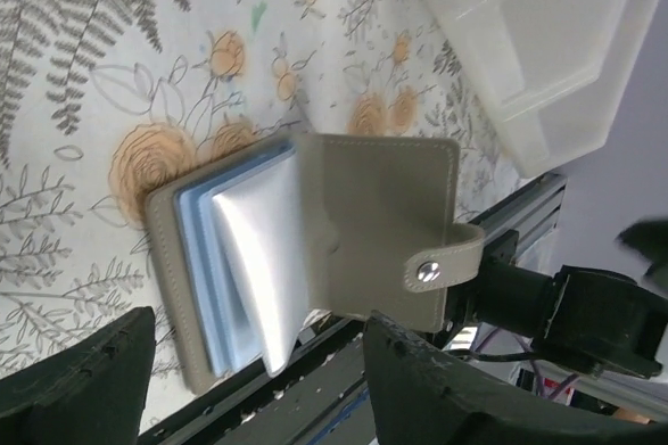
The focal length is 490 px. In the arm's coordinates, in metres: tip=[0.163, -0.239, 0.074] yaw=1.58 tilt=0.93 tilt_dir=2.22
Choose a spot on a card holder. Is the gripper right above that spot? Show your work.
Card holder: pixel (386, 250)
Where the gripper would land: (134, 262)
Gap right in the picture ≈ 0.108 m
Gap up in the picture ≈ -0.013 m (as if seen from straight overhead; perspective puts the point's pixel above the landing spot)
Picture right, in the arm's axes = (cos(yaw), sin(yaw)) = (cos(1.58), sin(1.58)) = (-0.009, 1.000)
Picture up, in the arm's axes = (-sin(yaw), cos(yaw)) = (-1.000, -0.009)
Move = gap right · picture right + gap up · picture up = 0.108 · (-0.009, 1.000) + (-0.013) · (-1.000, -0.009) = (0.012, 0.108) m
New position = tip + move = (0.163, -0.239) + (0.012, 0.108) = (0.175, -0.131) m
Length of the move = √(0.012² + 0.108²) = 0.109 m
Lined up (within 0.02 m)? 0.109 ≥ 0.02, so no
